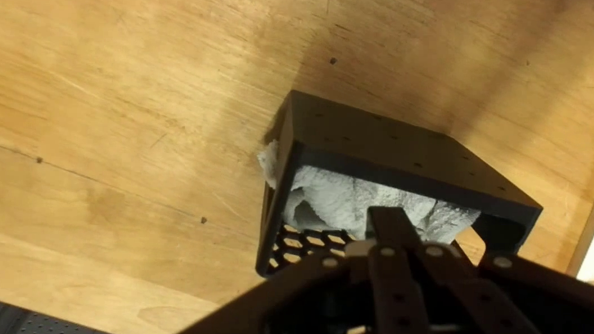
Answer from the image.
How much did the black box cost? I can't tell what the black box cost from a photo.
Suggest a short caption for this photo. A robot gripper reaches toward a black open-sided box stuffed with crumpled pale material on a wooden surface.
What's the distance from my viewpoint to the black basket at pixel <401, 148>? Reply in plain English. Its depth is about 238 mm.
i need the depth for the point at <543, 100>
Reply in plain English. It's about 322 mm away.
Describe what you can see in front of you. A black box with an open side and a panel of hexagonal holes sits on a light wooden surface with a few small dark spots. Crumpled whitish material is stuffed inside it, with a bit poking out at one end. My dark gripper is at the bottom of the view, in front of the box's opening.
